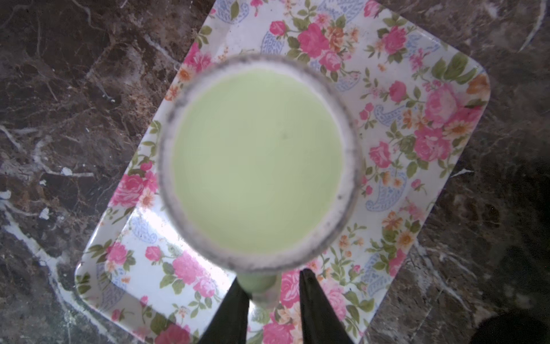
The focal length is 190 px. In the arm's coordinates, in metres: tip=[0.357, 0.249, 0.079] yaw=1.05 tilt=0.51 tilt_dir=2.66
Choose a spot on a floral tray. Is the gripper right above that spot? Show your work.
Floral tray: pixel (413, 87)
Where the gripper would land: (276, 240)
Gap right in the image ≈ 0.111 m
Gap up in the image ≈ 0.118 m
Image right, in the arm's axes = (cos(yaw), sin(yaw)) = (cos(1.05), sin(1.05)) = (0.498, 0.867)
Image up, in the arm's axes = (-sin(yaw), cos(yaw)) = (-0.867, 0.498)
Move = gap right * image right + gap up * image up = 0.111 * (0.498, 0.867) + 0.118 * (-0.867, 0.498) = (-0.047, 0.155) m
New position = tip + move = (0.357, 0.249) + (-0.047, 0.155) = (0.310, 0.404) m
Length of the move = sqrt((-0.047)^2 + 0.155^2) = 0.162 m
Lined up (within 0.02 m)? 0.162 >= 0.02, so no
